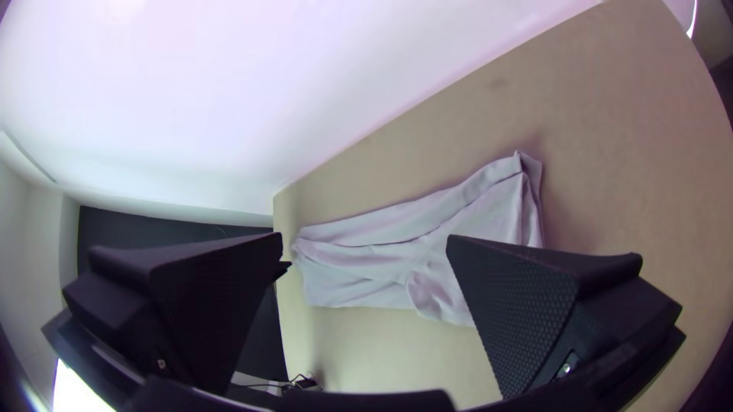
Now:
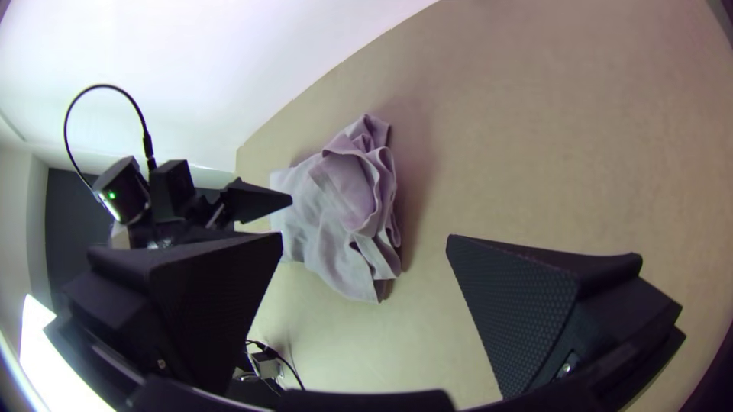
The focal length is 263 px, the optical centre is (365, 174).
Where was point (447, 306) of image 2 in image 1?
[465, 341]
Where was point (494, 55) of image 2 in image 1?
[502, 143]
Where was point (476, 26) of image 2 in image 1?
[487, 113]
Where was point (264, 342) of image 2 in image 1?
[308, 375]
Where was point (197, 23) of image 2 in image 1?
[235, 102]
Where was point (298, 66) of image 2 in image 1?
[330, 134]
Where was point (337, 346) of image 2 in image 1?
[376, 373]
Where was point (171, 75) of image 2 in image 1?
[210, 141]
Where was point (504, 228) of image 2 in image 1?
hidden
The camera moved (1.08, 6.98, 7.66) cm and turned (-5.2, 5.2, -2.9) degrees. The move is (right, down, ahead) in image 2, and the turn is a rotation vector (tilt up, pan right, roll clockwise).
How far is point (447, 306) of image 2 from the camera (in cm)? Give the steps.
In image 1: (465, 341)
Lens distortion: too large to triangulate
Depth ≈ 25.2 cm
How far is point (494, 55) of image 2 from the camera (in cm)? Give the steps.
In image 1: (502, 143)
Lens distortion: too large to triangulate
Depth ≈ 24.0 cm
